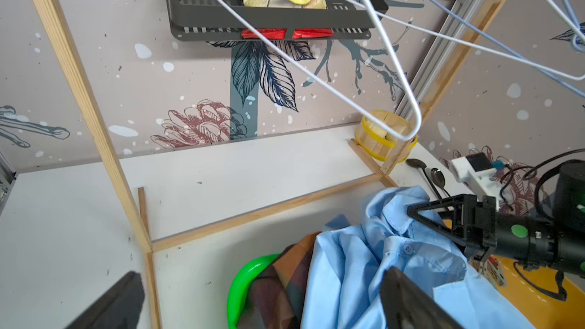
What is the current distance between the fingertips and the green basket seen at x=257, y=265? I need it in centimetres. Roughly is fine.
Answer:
31
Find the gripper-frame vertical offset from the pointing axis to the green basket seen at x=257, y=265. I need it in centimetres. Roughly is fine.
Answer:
down by 24
